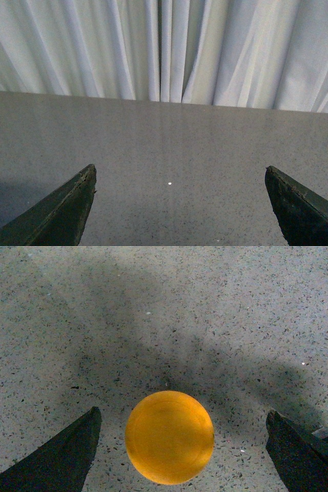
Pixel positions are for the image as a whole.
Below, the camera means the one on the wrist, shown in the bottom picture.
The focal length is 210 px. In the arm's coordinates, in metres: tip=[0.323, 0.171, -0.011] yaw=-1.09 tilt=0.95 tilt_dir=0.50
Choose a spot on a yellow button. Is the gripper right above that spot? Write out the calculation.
Yellow button: pixel (169, 437)
Spot straight below the gripper: (181, 414)
Offset right in the picture ≈ -0.006 m
Offset up in the picture ≈ -0.013 m
Picture right, in the arm's axes = (cos(yaw), sin(yaw)) = (cos(-1.09), sin(-1.09)) = (0.462, -0.887)
Picture up, in the arm's axes = (-sin(yaw), cos(yaw)) = (0.887, 0.462)
Move = offset right × picture right + offset up × picture up = -0.006 × (0.462, -0.887) + (-0.013) × (0.887, 0.462) = (-0.014, -0.001) m
Target = tip + move = (0.323, 0.171) + (-0.014, -0.001) = (0.309, 0.170) m
Distance to move = √((-0.014)² + (-0.001)²) = 0.014 m
Lined up (within 0.02 m)? 0.014 < 0.02, so yes
